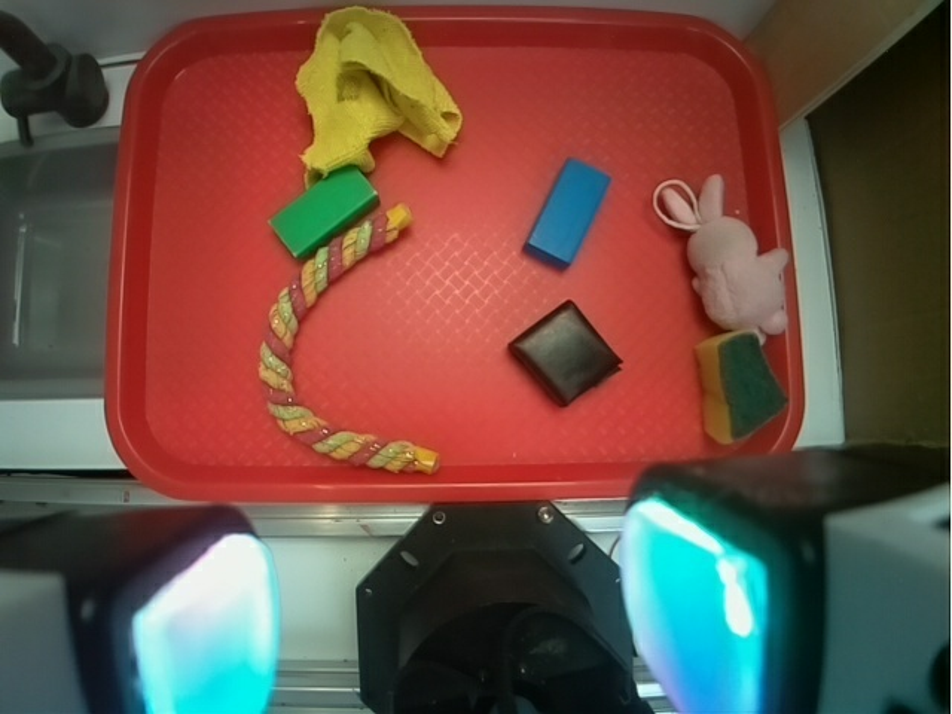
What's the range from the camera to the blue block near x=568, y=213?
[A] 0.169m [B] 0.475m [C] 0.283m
C
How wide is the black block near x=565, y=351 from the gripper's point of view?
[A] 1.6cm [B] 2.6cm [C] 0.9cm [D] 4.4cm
D
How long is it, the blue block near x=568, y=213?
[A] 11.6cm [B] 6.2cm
B
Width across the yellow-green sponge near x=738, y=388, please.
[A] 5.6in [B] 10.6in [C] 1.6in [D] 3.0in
C
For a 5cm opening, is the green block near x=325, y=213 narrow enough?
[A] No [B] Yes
B
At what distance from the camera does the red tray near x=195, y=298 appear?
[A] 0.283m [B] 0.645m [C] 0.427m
A
